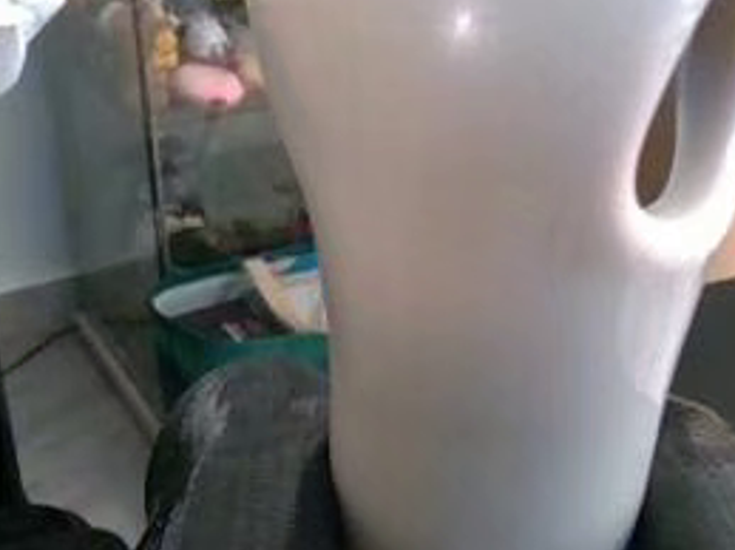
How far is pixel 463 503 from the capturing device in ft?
0.221

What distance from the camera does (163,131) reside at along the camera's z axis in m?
1.149

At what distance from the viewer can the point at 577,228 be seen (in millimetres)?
60

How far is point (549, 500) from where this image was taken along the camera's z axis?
0.067 meters

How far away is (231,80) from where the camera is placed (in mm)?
1177

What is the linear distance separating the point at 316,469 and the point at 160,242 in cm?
114.6

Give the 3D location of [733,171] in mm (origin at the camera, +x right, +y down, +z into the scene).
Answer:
(20, -6, 64)

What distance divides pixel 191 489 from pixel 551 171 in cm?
3.0

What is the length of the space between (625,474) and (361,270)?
0.068 ft

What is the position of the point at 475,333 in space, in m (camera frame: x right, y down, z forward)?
(0.006, 0.003, 0.062)

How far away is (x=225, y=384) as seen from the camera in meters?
0.085

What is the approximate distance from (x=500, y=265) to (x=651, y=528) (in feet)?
0.076

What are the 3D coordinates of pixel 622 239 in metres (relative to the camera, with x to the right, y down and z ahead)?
(0.014, -0.002, 0.061)

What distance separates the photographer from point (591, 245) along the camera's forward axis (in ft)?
0.199

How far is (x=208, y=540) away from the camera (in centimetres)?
6.8

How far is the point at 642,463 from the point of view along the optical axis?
71 millimetres

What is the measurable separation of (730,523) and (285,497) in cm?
2.7
